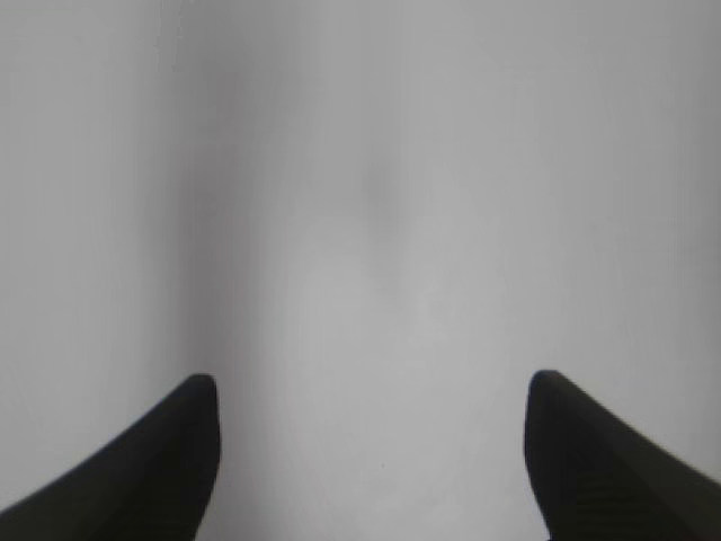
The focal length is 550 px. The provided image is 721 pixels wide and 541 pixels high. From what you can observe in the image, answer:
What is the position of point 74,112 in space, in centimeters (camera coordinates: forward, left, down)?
(37.2, 19.0, -9.3)

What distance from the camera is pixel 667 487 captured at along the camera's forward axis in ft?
0.250

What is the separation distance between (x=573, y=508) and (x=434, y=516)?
0.313 metres

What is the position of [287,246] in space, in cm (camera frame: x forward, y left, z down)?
(37.1, 4.9, -0.4)

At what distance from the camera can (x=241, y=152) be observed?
0.367 m

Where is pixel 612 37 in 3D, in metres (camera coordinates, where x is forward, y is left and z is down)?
(0.350, -0.157, -0.134)

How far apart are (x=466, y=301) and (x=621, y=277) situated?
10.0cm

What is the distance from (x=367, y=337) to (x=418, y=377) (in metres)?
0.043

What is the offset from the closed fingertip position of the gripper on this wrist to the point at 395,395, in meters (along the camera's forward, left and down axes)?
(0.255, -0.021, 0.061)

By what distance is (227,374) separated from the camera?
380mm

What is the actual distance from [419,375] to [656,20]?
0.886 feet

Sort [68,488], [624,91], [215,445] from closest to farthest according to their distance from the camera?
1. [68,488]
2. [215,445]
3. [624,91]

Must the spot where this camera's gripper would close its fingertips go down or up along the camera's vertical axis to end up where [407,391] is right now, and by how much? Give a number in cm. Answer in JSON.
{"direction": "down", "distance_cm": 5.9}

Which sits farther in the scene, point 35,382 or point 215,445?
point 35,382

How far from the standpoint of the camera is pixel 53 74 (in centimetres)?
37.0

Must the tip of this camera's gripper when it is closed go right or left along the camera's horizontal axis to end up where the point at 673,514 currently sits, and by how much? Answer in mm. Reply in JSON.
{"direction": "right", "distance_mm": 36}

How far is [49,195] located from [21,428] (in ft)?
0.539

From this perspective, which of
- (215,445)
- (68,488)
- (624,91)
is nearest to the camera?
(68,488)

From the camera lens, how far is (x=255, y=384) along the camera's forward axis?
37.9cm

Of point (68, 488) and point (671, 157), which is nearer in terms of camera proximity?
point (68, 488)

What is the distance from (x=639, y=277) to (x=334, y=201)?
0.204m

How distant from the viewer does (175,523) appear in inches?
3.78

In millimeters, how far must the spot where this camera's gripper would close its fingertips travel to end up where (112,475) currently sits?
55

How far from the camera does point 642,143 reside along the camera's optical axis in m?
0.354

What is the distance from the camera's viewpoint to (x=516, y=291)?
0.365 m

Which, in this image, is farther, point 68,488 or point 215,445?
point 215,445

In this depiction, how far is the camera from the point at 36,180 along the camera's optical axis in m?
0.377
